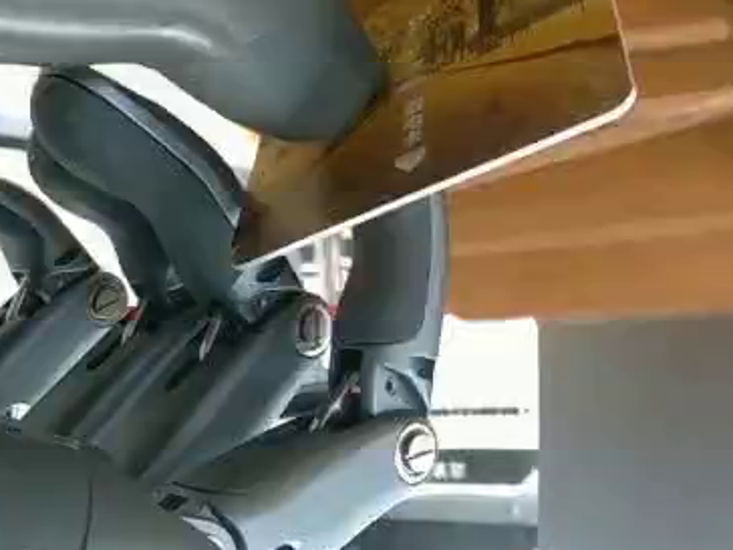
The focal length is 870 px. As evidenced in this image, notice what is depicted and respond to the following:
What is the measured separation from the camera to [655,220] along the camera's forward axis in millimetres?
202

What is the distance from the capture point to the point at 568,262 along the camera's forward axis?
23.3cm

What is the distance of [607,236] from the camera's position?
0.210 m

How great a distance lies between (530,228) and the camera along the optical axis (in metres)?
0.215

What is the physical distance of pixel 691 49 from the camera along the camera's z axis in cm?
16.2

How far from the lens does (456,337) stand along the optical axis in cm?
521.9

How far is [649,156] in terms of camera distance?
20.6 cm
